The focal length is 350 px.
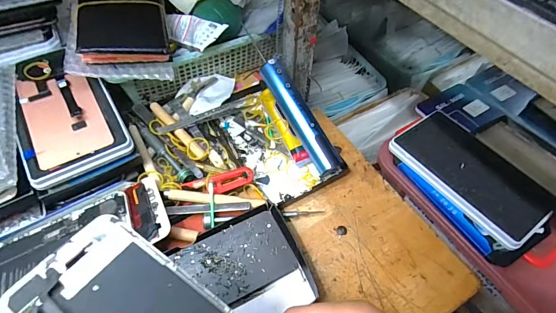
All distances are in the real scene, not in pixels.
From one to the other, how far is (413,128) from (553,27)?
263 mm

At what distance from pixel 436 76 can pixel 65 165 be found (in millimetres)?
575

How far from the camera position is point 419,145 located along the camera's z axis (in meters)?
0.45

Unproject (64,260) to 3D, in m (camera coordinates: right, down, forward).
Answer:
(-0.125, 0.061, 0.204)

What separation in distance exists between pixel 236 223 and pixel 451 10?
25.8cm

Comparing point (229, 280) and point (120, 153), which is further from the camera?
point (120, 153)

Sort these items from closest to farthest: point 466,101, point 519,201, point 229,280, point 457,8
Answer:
point 457,8 → point 229,280 → point 519,201 → point 466,101

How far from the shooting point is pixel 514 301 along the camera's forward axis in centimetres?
36.0

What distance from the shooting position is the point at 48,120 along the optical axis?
0.37 metres

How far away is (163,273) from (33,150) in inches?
9.23

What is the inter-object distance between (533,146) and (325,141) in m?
0.28

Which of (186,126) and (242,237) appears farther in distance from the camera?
(186,126)

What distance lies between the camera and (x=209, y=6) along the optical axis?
1.453 feet

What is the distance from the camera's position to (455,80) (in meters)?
0.54

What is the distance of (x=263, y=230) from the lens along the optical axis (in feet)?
1.12

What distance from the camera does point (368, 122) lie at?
0.57m

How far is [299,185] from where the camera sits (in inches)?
15.74

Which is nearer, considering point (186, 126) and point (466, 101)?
point (186, 126)

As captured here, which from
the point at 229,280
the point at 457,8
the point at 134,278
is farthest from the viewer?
the point at 229,280

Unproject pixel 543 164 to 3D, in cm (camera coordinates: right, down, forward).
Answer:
(32.7, 1.0, 42.8)

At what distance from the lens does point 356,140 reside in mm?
552

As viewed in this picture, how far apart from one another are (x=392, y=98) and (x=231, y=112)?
0.29 metres

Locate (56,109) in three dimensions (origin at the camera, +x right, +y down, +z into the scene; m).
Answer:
(-0.242, -0.051, 0.379)
